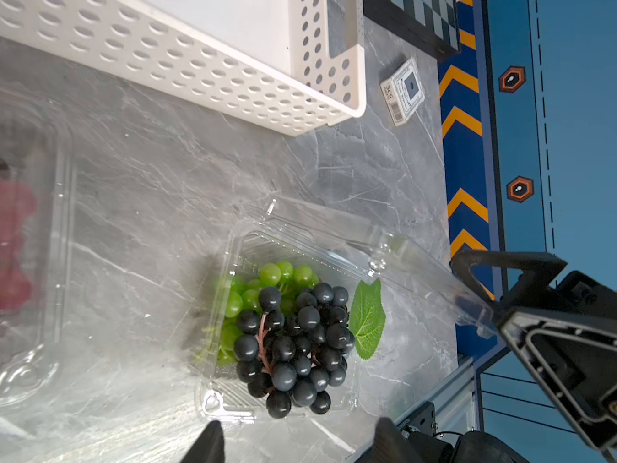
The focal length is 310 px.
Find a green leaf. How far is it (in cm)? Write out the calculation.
Position in the image: (368, 313)
Opposite edges: (367, 284), (367, 359)
Span in pixels = 359 - 284 = 75 px
Physical span ≈ 7.2 cm
Distance = focal length * physical span / span in pixels = 310 * 7.2 / 75 = 29.8 cm
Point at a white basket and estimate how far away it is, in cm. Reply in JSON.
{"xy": [115, 32], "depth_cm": 17.0}
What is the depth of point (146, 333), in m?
0.221
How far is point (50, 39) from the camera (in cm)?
17.6
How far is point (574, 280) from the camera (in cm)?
22.6
